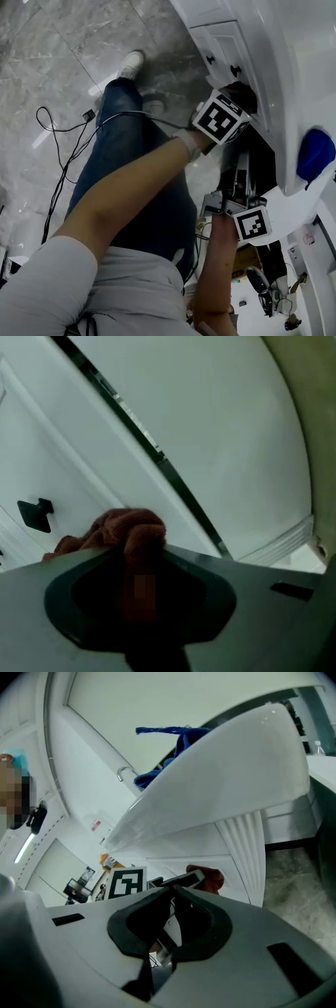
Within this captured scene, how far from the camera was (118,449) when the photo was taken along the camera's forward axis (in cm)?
7.5

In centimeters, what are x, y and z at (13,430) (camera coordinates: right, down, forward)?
(-11.4, -5.1, 6.1)

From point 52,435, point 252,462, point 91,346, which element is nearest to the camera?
point 91,346

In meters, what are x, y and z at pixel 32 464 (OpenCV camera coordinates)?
(-0.106, -0.027, 0.080)

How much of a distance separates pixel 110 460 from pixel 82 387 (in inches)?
1.82

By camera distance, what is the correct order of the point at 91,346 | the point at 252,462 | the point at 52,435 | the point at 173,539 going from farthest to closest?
1. the point at 173,539
2. the point at 252,462
3. the point at 52,435
4. the point at 91,346

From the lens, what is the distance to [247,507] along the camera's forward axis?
11.0 cm

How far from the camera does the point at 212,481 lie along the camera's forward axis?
95 millimetres

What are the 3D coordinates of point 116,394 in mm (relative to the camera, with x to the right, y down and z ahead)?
(-26, -59, 61)

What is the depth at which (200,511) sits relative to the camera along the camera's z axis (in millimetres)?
110

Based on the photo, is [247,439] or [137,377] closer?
[137,377]

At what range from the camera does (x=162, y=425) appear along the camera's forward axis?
74mm

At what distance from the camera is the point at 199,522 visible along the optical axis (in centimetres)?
11.5

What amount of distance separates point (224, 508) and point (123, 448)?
3.21 inches

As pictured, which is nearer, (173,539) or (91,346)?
(91,346)

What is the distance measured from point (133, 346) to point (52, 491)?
0.396ft

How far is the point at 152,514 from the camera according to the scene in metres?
0.10

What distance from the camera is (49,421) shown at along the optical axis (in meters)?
0.06

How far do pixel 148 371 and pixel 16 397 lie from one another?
0.304ft

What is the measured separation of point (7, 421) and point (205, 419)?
0.14 metres

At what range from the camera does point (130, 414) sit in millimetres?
68
